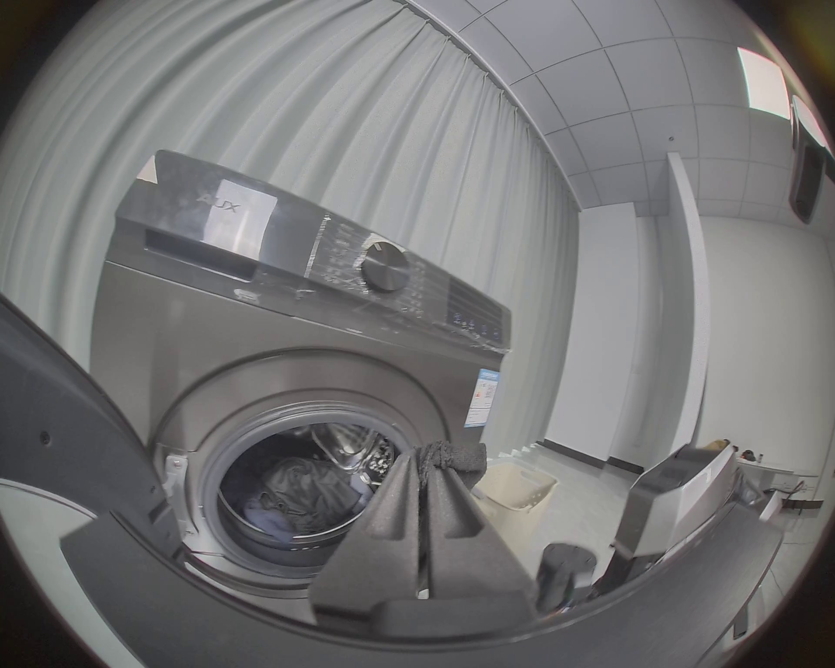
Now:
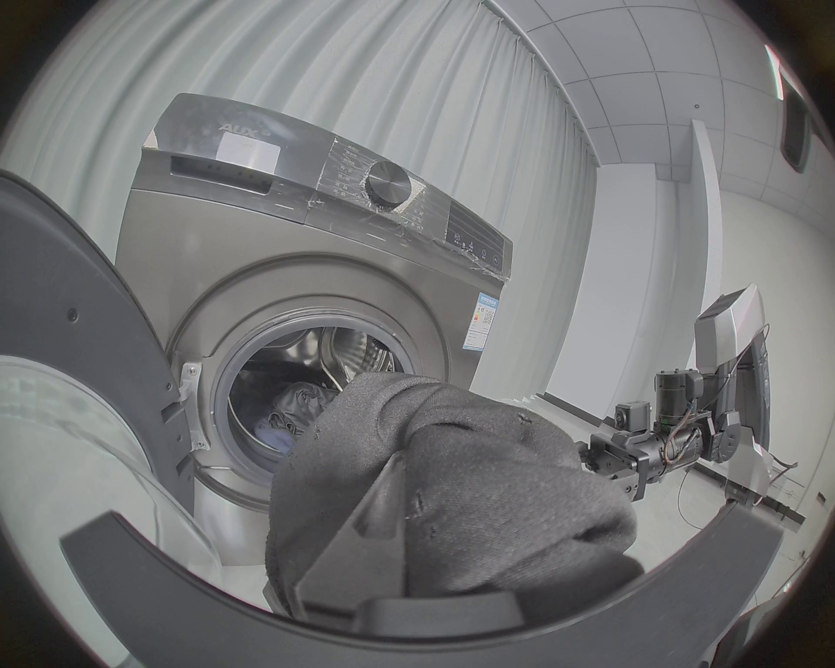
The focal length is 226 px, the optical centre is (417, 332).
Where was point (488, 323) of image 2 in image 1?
[489, 397]
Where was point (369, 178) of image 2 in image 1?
[365, 261]
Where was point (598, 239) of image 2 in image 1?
[584, 282]
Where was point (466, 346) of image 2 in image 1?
[468, 424]
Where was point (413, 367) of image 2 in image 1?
[414, 452]
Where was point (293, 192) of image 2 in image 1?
[280, 282]
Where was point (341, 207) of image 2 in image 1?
[335, 296]
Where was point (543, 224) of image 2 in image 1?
[532, 274]
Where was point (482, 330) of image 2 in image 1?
[484, 406]
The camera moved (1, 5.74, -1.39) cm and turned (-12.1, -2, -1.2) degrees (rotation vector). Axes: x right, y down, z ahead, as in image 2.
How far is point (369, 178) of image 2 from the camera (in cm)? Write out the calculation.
Same point in image 1: (365, 261)
Lens distortion: too large to triangulate
Estimated depth ≈ 23.1 cm
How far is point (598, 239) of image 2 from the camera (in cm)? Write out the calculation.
Same point in image 1: (584, 282)
Lens distortion: too large to triangulate
Estimated depth ≈ 199.8 cm
